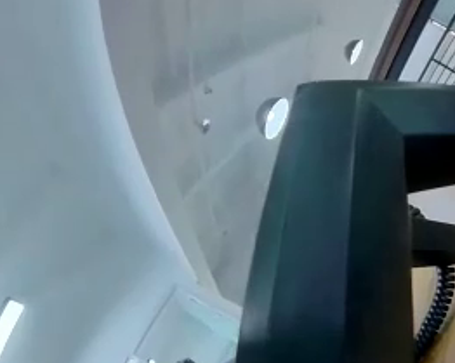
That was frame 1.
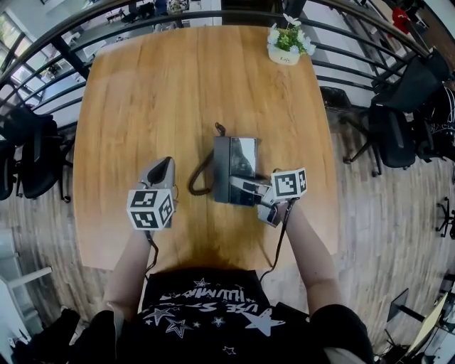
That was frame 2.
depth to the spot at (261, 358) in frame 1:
0.05 m.
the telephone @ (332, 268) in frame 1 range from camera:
0.06 m.
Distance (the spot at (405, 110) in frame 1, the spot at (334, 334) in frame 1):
0.08 m.
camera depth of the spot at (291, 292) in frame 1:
0.06 m.
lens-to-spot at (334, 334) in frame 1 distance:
0.05 m.
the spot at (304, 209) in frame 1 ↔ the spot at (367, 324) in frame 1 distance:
0.04 m.
